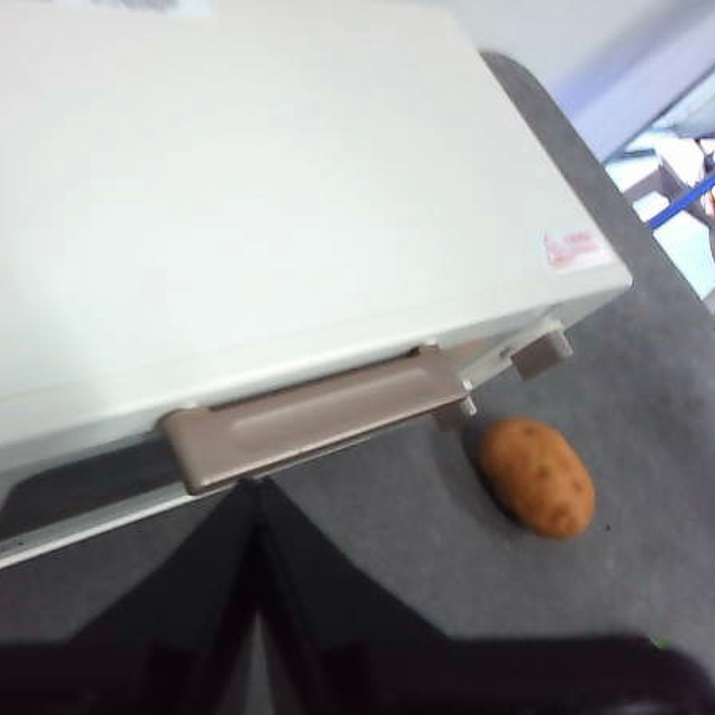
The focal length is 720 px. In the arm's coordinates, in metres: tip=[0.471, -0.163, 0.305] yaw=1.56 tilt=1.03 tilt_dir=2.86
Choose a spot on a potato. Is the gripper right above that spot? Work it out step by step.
Potato: pixel (537, 475)
Where the gripper would land: (133, 641)
Error right in the image ≈ 0.313 m
Error up in the image ≈ 0.174 m
Image right, in the arm's axes = (cos(yaw), sin(yaw)) = (cos(1.56), sin(1.56)) = (0.011, 1.000)
Image up, in the arm's axes = (-sin(yaw), cos(yaw)) = (-1.000, 0.011)
Move = error right · image right + error up · image up = 0.313 · (0.011, 1.000) + 0.174 · (-1.000, 0.011) = (-0.171, 0.315) m
Target = tip + move = (0.471, -0.163) + (-0.171, 0.315) = (0.300, 0.152) m
Distance to move = √((-0.171)² + 0.315²) = 0.358 m
Lined up (within 0.02 m)? 0.358 ≥ 0.02, so no
